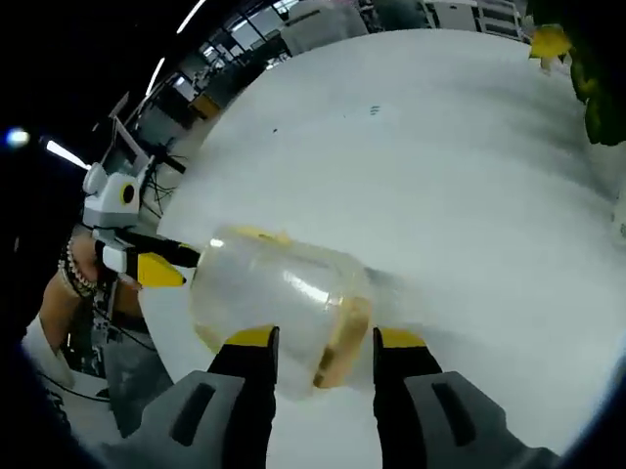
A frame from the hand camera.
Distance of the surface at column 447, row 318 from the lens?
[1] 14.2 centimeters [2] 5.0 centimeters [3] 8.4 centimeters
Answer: 1
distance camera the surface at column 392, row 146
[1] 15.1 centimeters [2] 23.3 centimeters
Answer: 2
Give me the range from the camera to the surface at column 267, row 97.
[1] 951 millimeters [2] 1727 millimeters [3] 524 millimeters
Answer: 3
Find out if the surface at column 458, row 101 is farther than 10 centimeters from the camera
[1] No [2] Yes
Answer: 2
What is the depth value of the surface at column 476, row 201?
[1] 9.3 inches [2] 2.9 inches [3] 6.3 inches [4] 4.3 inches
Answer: 3
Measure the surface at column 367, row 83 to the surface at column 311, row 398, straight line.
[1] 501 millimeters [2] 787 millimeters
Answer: 1
